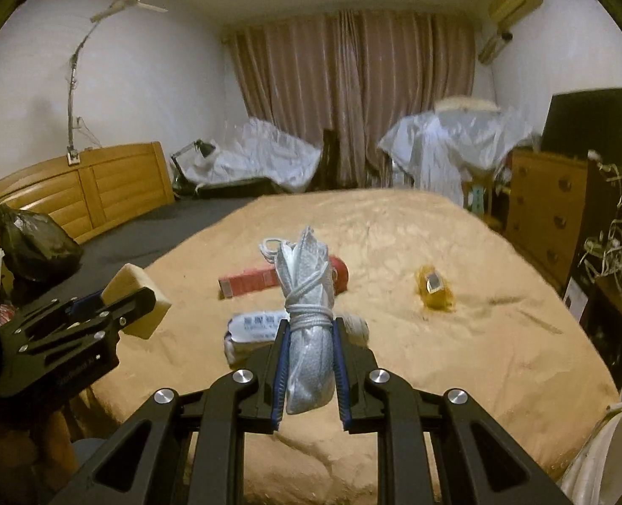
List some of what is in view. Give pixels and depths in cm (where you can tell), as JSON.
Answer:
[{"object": "white wrapped packet", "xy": [254, 331], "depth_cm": 30.8}, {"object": "rolled white face mask", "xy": [309, 335], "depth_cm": 10.4}, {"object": "black bag", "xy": [37, 242]}, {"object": "tan blanket", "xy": [459, 374], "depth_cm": 24.7}]

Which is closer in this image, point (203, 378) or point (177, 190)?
point (203, 378)

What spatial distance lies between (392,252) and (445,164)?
4.794 feet

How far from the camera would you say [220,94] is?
2.32 m

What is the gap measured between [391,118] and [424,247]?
6.890 ft

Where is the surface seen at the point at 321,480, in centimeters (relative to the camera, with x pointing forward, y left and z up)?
(16.7, -1.0, -20.6)

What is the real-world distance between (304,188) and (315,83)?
3.915ft

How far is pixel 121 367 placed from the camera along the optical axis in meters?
0.29

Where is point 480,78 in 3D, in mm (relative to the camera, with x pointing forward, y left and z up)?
(1798, -1755, 1829)

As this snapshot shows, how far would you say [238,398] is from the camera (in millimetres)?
69

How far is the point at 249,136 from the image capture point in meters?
2.19

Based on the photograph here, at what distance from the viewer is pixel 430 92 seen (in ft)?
6.60

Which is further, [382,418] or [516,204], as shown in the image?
[516,204]

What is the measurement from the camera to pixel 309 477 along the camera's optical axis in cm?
17.1

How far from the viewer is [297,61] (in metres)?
2.14

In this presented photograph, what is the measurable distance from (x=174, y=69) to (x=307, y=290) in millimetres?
2486

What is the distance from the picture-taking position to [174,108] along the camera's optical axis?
170.8 centimetres

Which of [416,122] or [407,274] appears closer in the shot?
[407,274]
